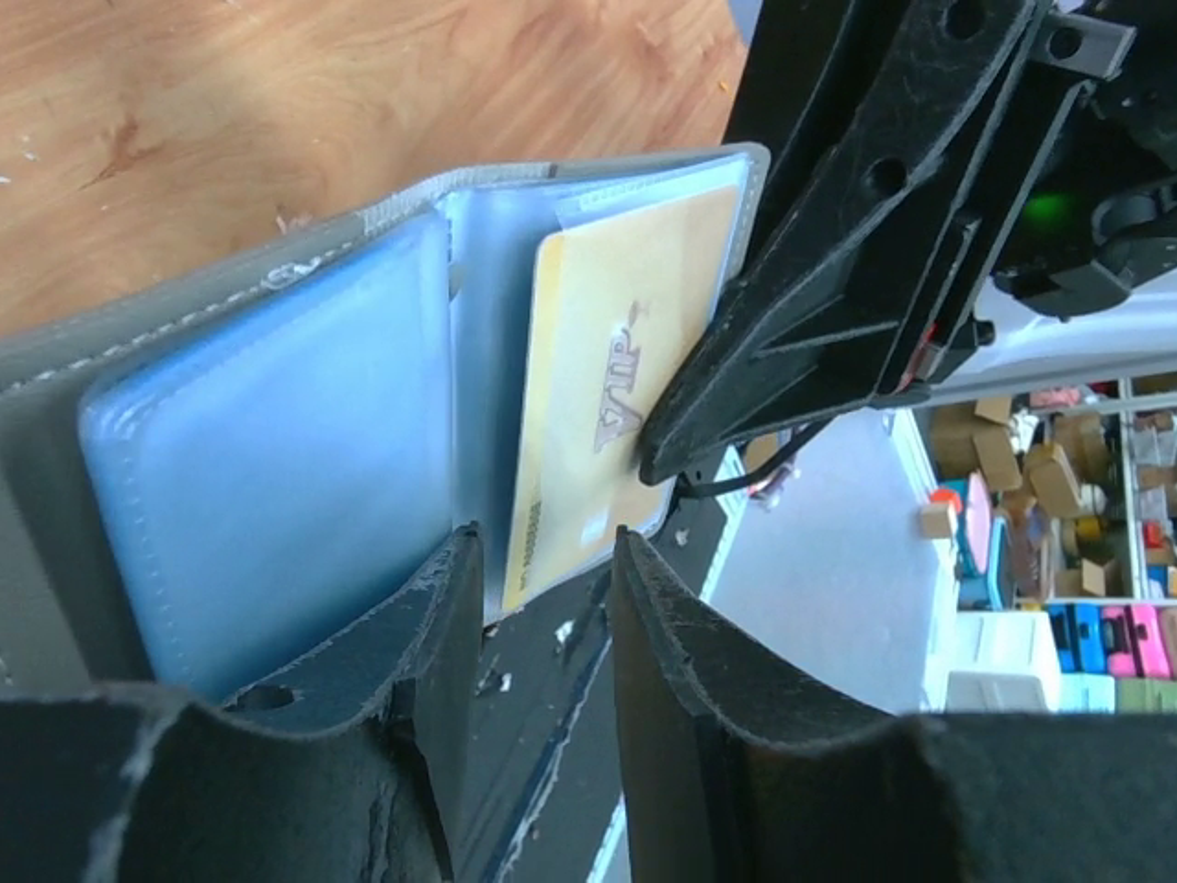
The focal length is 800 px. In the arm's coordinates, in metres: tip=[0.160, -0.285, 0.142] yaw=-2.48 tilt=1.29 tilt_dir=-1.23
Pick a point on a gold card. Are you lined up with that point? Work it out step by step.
Gold card: pixel (629, 267)
Spot straight below the gripper: (514, 546)
Gap right in the image ≈ -0.005 m (as if seen from straight overhead; perspective puts the point's pixel right of the landing spot)
Gap up in the image ≈ 0.047 m
Image right, in the arm's axes = (cos(yaw), sin(yaw)) = (cos(-2.48), sin(-2.48)) = (-0.789, -0.614)
Image up, in the arm's axes = (-sin(yaw), cos(yaw)) = (0.614, -0.789)
Move = gap right × image right + gap up × image up = -0.005 × (-0.789, -0.614) + 0.047 × (0.614, -0.789) = (0.033, -0.034) m
Target = tip + move = (0.160, -0.285) + (0.033, -0.034) = (0.193, -0.319) m
Length of the move = √(0.033² + (-0.034)²) = 0.047 m
Lined up (within 0.02 m)? 0.047 ≥ 0.02, so no
